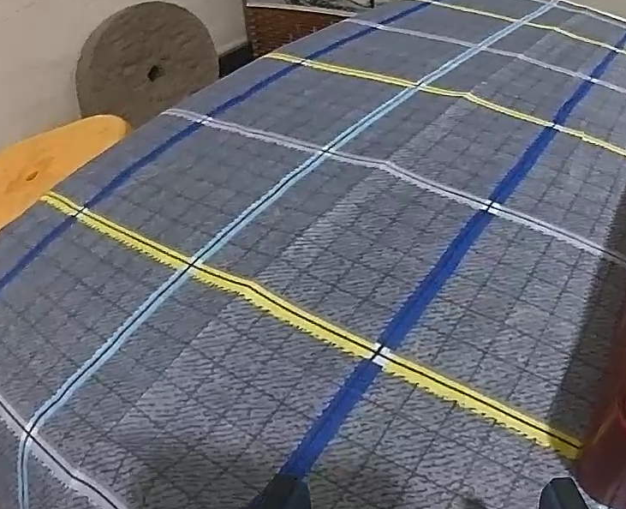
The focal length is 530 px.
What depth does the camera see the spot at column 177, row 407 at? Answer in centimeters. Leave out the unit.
19.2
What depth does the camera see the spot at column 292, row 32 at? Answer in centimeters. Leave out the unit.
161.0
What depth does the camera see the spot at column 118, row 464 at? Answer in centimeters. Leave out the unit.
17.4
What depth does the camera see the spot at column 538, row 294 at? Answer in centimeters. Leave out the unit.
21.4
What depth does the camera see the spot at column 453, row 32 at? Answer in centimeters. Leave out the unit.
45.7
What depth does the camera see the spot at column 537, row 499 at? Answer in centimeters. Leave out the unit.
14.9
